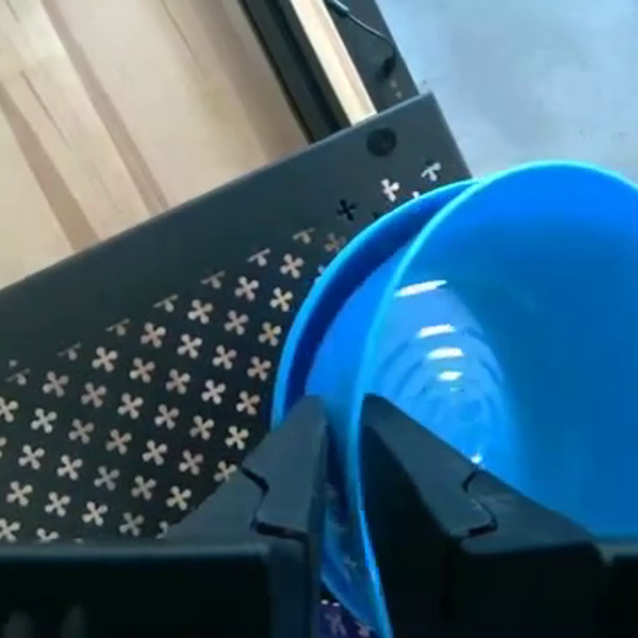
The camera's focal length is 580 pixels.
Is the target, the blue bowl seen at (546, 374), left or right of where the fingers are? Right.
how far forward must the claw go to be level with the blue bowl seen at (546, 374)
Report lengths in meters. 0.051 metres.
